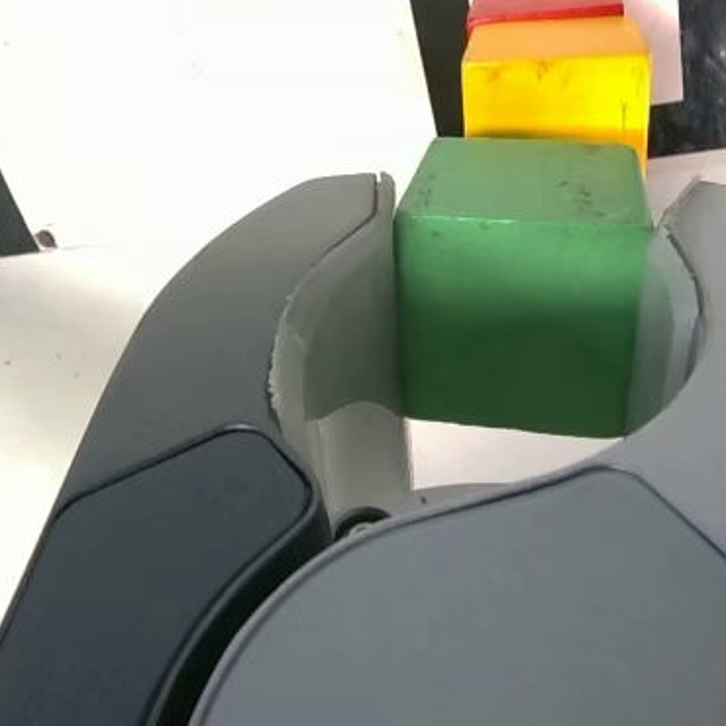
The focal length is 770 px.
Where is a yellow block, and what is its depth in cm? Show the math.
Position in the image: (556, 79)
Endpoints: (464, 90), (650, 90)
Span in the image = 650 - 464 = 186 px
Real span ≈ 3.9 cm
Distance = focal length · real span / span in the image = 770 · 3.9 / 186 = 16.1 cm
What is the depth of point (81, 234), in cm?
30.2
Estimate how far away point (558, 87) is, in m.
0.16
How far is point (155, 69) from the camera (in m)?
0.26
